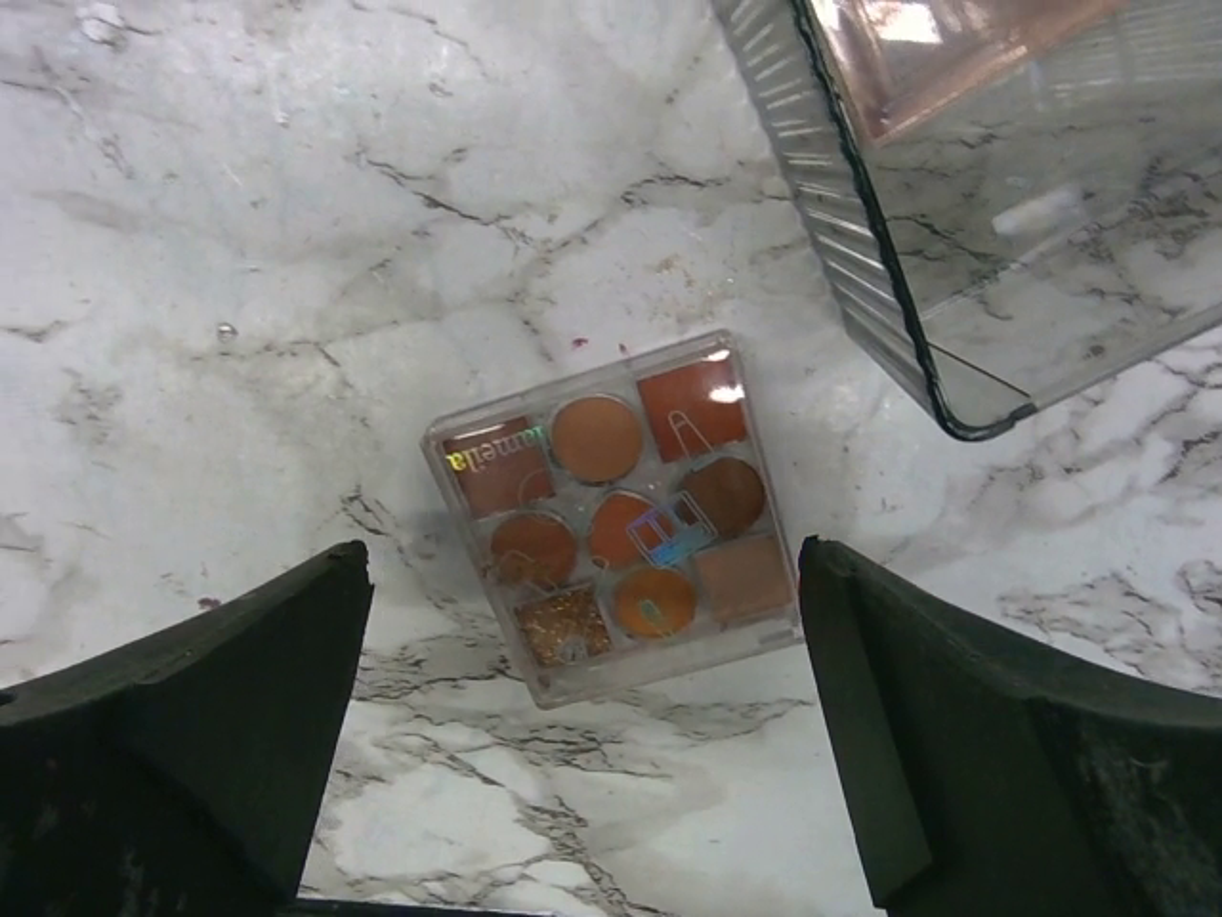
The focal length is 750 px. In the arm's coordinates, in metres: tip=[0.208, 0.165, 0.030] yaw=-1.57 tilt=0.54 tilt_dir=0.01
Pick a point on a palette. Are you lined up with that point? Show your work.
Palette: pixel (608, 491)
Where the gripper would land: (590, 533)
Error right in the picture: about 0.004 m
Error up in the picture: about 0.010 m
Picture right, in the arm's axes = (cos(yaw), sin(yaw)) = (cos(-1.57), sin(-1.57)) = (0.001, -1.000)
Picture up, in the arm's axes = (-sin(yaw), cos(yaw)) = (1.000, 0.001)
Move = error right * picture right + error up * picture up = 0.004 * (0.001, -1.000) + 0.010 * (1.000, 0.001) = (0.010, -0.004) m
Target = tip + move = (0.208, 0.165) + (0.010, -0.004) = (0.218, 0.161) m
Length of the move = sqrt(0.010^2 + (-0.004)^2) = 0.011 m
Lined up (within 0.02 m)? 0.011 < 0.02, so yes
